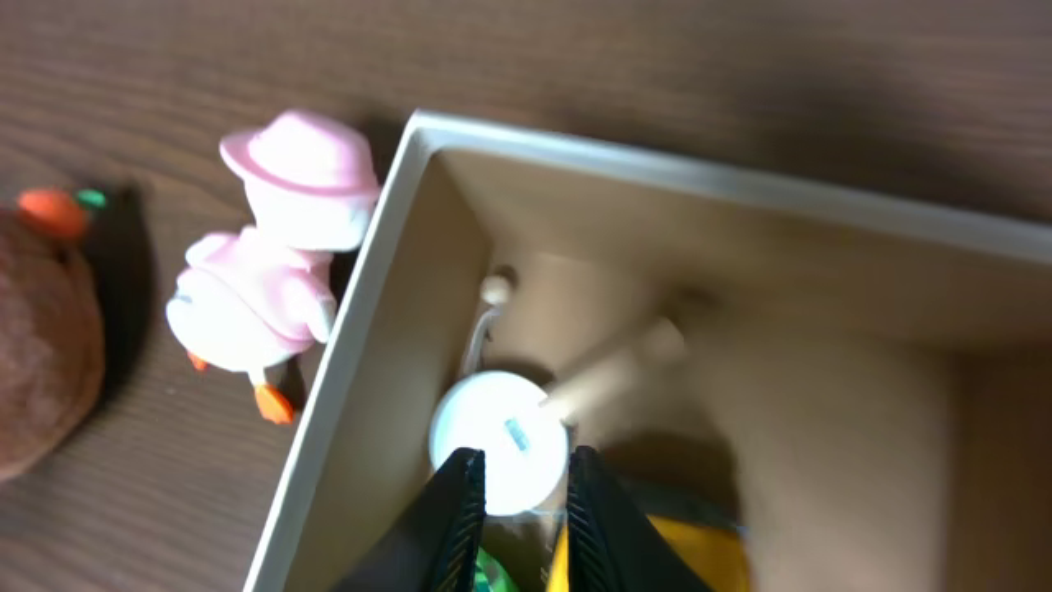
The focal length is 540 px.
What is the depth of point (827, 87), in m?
0.222
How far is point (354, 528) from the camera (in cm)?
15.6
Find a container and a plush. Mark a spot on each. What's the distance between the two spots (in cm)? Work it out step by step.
Container: at (848, 418), depth ≈ 19.2 cm
Plush: at (50, 306), depth ≈ 20.7 cm
Gap across the image ≈ 30.6 cm
Depth gap = 20.7 - 19.2 = 1.5 cm
Total distance = √(gap across the image² + depth gap²) = √(30.6² + 1.5²) = 30.6 cm
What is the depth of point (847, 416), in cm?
19.2
